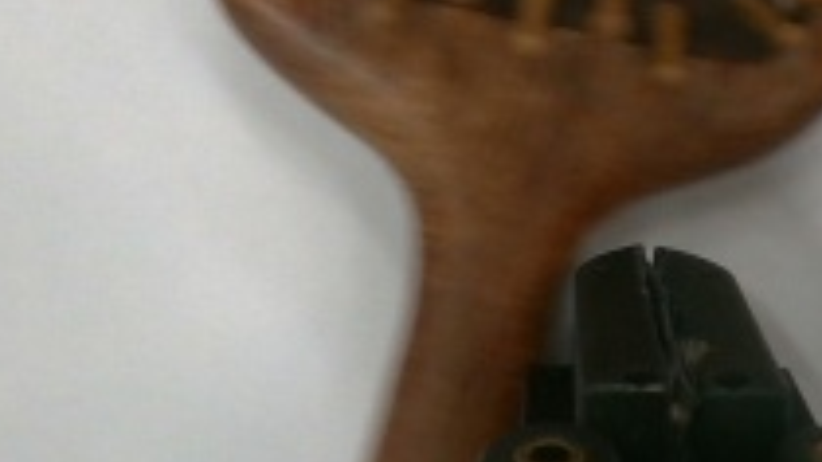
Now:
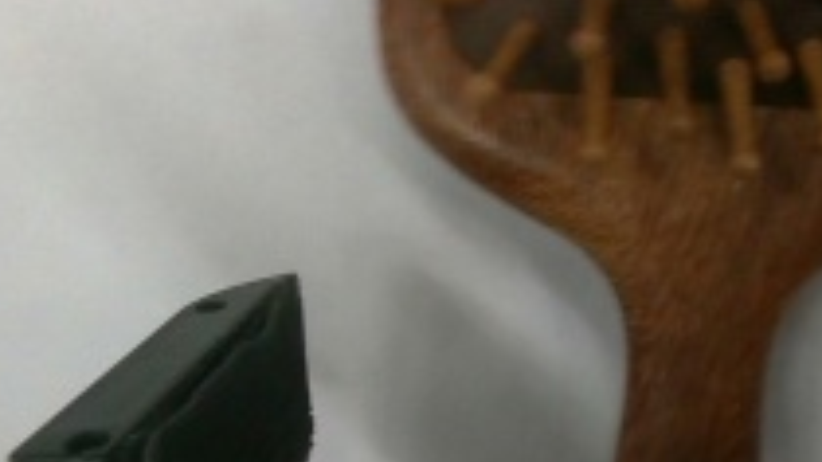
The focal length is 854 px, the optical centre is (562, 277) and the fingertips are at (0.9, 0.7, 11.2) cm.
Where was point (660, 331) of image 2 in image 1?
[453, 239]
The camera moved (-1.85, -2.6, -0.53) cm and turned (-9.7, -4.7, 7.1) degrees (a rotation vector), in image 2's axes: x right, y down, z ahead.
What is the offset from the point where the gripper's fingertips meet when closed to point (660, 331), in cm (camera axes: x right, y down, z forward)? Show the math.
Match in image 1: (453, 239)
Lens distortion: small
With the camera's turn undone = (453, 239) rotated by (9.7, 4.7, -7.1) degrees = (509, 102)
Shift in y = 102 - 331 = -229 px
Pixels from centre = 102 - 277 = -175 px
Depth = (focal length · move down - pixels from centre · move ahead) / shift = (854 · (-2.6) - (-175) · (-0.53)) / (-229) = (-2220.4 - 92.75) / (-229) = -2313.15 / (-229) = 10.1 cm
Right of the camera = (x - centre x) · depth / focal length = (660 - 562) · 10.1 / 854 = 1.2 cm
Down from the camera = (y - centre y) · depth / focal length = (331 - 277) · 10.1 / 854 = 0.6 cm
Offset = (right, down, depth) - fingertips = (1.2, 0.6, 10.1) - (0.9, 0.7, 11.2) = (0.3, -0.1, -1.1) cm
Between the fingers? yes
